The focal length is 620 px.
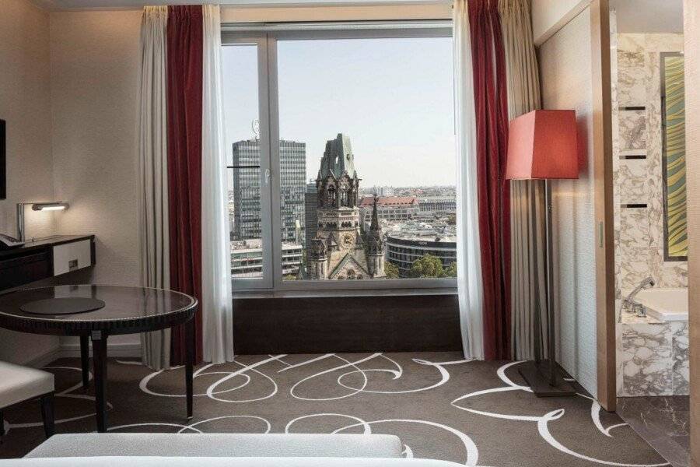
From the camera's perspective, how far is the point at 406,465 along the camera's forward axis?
121cm

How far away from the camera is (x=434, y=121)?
4.41 metres

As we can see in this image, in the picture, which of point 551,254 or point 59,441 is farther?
point 551,254

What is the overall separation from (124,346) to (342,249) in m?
1.69

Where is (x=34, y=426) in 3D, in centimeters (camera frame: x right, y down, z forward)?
(-154, 94, 301)

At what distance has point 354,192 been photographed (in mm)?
4449

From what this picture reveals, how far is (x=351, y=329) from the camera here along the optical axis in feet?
14.2

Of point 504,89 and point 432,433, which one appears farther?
point 504,89

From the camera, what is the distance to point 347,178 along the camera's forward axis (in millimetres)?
4441

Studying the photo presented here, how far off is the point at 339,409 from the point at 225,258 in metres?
1.45

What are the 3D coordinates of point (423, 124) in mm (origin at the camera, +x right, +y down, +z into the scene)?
(526, -783, 4406)

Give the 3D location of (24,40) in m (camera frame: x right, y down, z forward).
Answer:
(-2.09, -1.24, 3.96)

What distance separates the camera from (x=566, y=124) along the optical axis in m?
3.37

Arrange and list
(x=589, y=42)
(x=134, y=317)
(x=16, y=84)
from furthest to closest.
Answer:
(x=16, y=84)
(x=589, y=42)
(x=134, y=317)

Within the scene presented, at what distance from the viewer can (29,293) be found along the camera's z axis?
329 centimetres

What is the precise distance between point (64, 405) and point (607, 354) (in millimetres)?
2921

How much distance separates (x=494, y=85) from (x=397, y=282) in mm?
1513

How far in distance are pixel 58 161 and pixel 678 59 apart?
4.22 metres

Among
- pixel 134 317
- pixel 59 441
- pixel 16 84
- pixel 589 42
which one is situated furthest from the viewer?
pixel 16 84

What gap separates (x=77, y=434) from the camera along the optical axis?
6.10 ft

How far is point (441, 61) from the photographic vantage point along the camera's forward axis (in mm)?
4371

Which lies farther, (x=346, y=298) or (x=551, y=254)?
(x=346, y=298)

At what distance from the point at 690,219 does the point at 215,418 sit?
2349 millimetres
